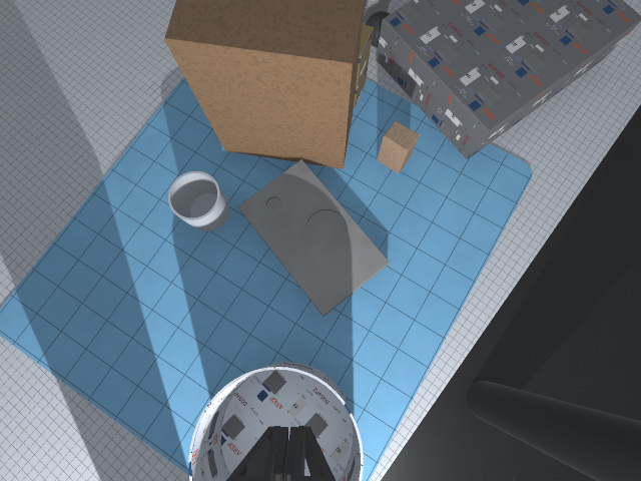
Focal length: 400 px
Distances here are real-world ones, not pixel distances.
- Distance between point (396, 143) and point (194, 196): 23 cm
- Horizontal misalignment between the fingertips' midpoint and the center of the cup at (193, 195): 21 cm
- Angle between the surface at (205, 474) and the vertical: 0°
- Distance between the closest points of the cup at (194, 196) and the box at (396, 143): 18 cm
